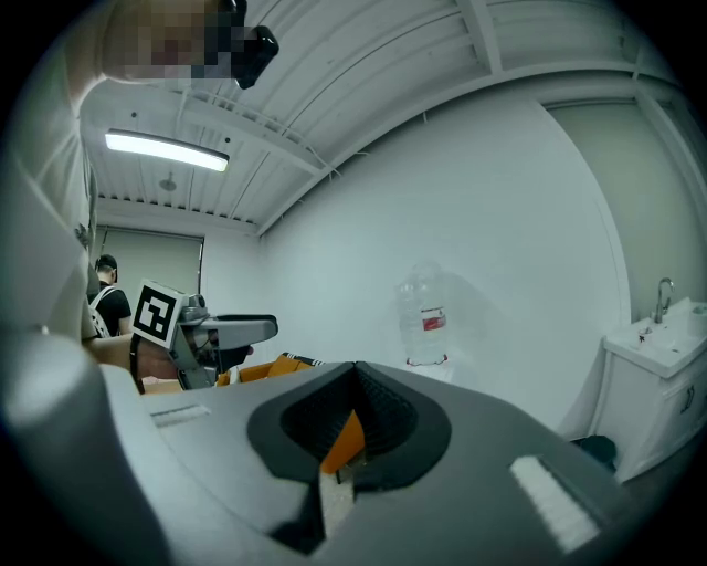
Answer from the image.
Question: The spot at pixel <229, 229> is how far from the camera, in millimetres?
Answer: ~2407 millimetres

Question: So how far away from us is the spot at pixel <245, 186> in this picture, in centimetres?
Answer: ~178.6 centimetres

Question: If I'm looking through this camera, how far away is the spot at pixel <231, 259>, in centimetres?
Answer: ~238.7 centimetres

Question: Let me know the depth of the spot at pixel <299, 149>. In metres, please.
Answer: ~1.386 metres

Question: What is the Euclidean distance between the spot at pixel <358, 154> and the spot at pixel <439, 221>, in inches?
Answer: ~47.1 inches

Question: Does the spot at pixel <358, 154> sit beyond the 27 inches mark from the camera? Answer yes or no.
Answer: Yes

